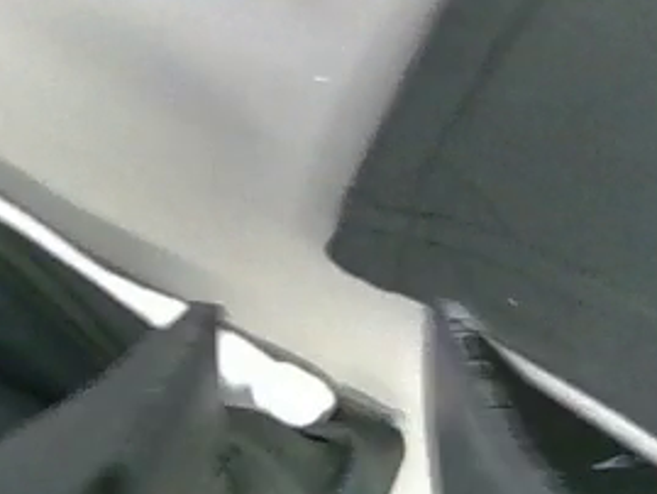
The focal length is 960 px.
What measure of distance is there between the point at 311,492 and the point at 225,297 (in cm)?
5.0

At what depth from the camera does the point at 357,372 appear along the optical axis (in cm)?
23.1

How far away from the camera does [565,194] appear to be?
7.08 inches

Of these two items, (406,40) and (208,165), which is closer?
(406,40)

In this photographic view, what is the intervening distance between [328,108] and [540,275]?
54 millimetres

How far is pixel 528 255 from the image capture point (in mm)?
191

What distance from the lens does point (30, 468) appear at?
0.09 m

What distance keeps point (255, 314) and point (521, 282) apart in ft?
0.23

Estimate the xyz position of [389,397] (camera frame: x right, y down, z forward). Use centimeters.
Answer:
(1.5, 3.6, 23.2)

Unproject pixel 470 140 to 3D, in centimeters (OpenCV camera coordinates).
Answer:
(2.7, -2.0, 18.1)

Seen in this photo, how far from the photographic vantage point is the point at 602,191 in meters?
0.18

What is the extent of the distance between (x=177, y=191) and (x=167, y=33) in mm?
40

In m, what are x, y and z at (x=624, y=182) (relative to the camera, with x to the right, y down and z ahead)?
(0.054, -0.012, 0.174)

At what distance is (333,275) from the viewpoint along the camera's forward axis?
8.48 inches

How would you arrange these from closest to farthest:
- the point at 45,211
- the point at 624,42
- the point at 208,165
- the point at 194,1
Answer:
the point at 624,42 → the point at 194,1 → the point at 208,165 → the point at 45,211

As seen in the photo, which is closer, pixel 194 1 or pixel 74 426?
pixel 74 426

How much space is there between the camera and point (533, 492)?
0.09m

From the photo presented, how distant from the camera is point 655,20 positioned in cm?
15.4

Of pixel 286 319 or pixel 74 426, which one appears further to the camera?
pixel 286 319

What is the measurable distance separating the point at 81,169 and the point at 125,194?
1.2 cm

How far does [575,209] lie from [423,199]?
3.0cm

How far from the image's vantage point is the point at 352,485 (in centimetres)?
22.3

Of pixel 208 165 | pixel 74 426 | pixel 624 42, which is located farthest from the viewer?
pixel 208 165
